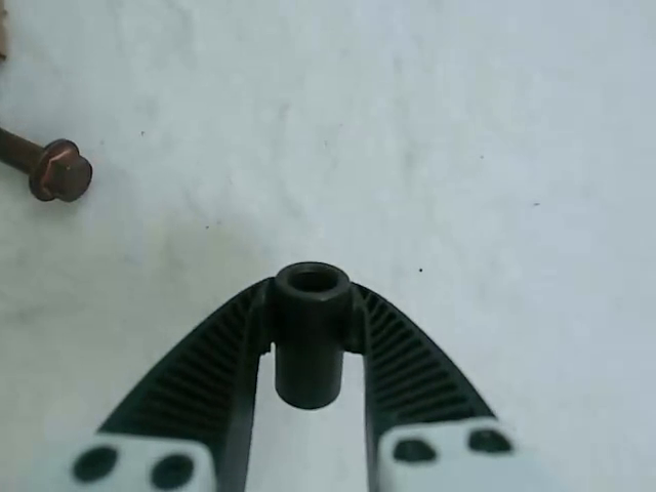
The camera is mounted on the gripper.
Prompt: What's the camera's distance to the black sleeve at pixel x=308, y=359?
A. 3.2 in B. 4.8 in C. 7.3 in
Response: B.

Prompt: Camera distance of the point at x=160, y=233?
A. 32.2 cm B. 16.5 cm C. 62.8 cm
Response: B.

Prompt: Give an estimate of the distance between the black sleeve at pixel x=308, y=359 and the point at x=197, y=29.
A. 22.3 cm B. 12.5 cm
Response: B.

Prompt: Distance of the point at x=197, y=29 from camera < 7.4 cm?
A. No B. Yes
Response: A.

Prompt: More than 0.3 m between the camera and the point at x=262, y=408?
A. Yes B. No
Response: B.

